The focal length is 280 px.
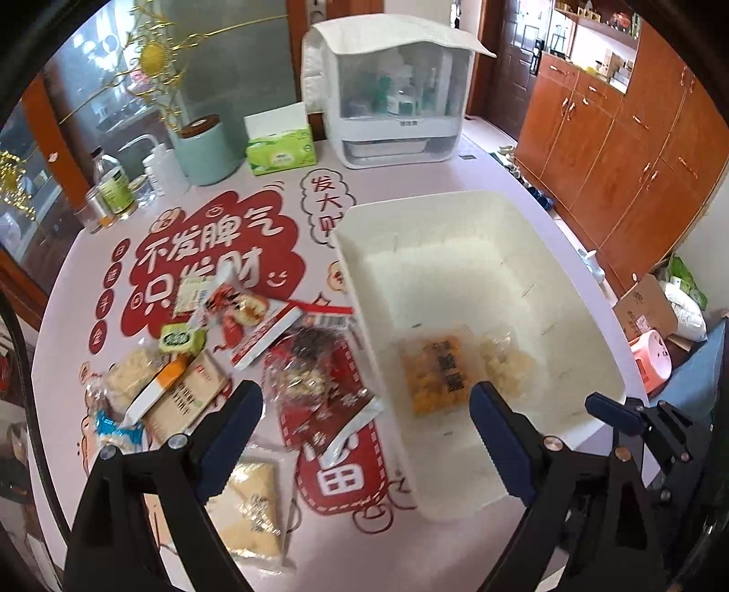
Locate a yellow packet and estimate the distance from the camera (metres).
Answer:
(251, 514), 0.196 metres

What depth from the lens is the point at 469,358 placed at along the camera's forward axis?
0.261 metres

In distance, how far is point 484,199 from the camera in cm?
33.8

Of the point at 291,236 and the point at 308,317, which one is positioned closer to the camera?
the point at 308,317

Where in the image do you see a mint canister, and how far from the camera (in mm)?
[204,152], 428 mm

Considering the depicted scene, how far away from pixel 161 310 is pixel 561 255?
65.1 centimetres

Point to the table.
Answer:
(410, 555)

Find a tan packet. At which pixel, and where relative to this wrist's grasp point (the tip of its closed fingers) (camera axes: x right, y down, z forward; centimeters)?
(187, 396), offset (-20.1, 6.6, 13.5)

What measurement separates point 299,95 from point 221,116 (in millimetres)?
185

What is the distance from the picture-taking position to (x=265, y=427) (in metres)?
0.267

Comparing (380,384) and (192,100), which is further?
(192,100)

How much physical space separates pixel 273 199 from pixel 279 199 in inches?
0.47

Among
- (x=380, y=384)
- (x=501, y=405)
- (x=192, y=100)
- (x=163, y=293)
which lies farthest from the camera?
(x=192, y=100)

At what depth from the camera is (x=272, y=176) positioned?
493mm

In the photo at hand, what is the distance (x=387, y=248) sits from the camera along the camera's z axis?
1.212 ft

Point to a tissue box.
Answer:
(280, 152)

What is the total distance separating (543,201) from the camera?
5.091 ft

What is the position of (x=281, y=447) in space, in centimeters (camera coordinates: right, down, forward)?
(-8.3, 14.4, 25.7)

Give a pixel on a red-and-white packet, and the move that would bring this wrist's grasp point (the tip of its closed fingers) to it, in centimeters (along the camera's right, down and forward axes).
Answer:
(254, 323), offset (-11.7, -1.8, 15.9)

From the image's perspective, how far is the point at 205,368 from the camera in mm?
285

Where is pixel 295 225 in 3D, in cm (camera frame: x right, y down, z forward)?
(-10.4, -13.0, 41.6)

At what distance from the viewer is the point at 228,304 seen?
27.1 centimetres

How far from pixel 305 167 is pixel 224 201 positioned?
174 millimetres
